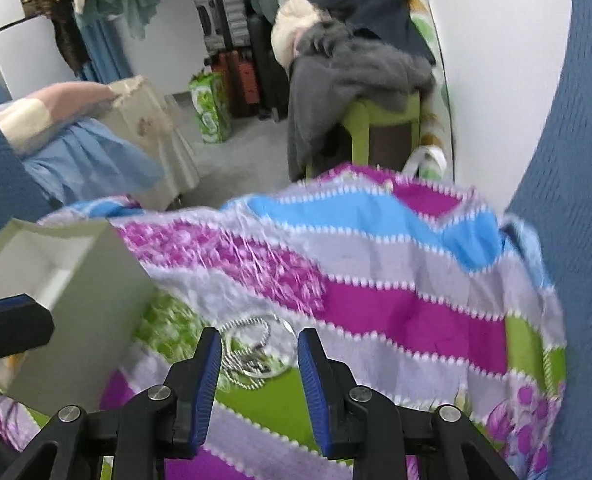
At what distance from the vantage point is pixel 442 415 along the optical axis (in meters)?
0.065

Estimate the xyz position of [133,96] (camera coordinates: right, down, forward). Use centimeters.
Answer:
(-43.3, -41.2, 67.7)

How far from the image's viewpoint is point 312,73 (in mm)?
637

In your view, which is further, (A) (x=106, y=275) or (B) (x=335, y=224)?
(B) (x=335, y=224)

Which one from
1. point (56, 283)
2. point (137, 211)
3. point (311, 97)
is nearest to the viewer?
point (56, 283)

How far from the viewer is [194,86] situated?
125.2 cm

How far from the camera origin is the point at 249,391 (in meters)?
0.230

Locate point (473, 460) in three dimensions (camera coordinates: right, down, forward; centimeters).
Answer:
(4.6, 5.2, 4.9)

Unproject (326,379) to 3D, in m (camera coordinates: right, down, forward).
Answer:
(0.010, 0.043, 0.086)

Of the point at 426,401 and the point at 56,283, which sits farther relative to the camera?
the point at 56,283

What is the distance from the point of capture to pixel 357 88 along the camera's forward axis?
1.822 ft

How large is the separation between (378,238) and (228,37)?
4.948 feet

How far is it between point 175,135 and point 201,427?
951mm

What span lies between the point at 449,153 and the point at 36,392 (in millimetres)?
887

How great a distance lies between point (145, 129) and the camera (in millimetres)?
747

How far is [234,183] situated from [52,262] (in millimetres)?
927

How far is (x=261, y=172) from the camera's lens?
1257mm

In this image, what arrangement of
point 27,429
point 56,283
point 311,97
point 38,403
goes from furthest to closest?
point 311,97 → point 56,283 → point 27,429 → point 38,403

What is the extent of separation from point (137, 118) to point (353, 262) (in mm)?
732

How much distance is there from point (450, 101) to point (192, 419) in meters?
0.894

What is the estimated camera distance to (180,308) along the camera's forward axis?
27.3 cm

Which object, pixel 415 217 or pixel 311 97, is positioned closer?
pixel 415 217

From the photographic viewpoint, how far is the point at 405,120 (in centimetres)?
66.2
